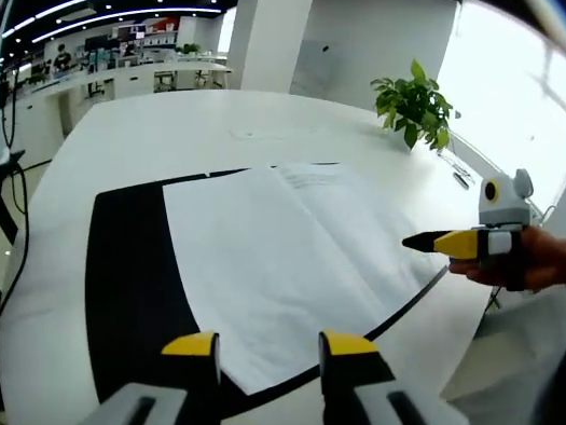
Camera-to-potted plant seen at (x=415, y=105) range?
72.2 centimetres.
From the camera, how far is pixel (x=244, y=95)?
89.1 centimetres.
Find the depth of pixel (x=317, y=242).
27.9 centimetres.
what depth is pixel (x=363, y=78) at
243.5 centimetres.
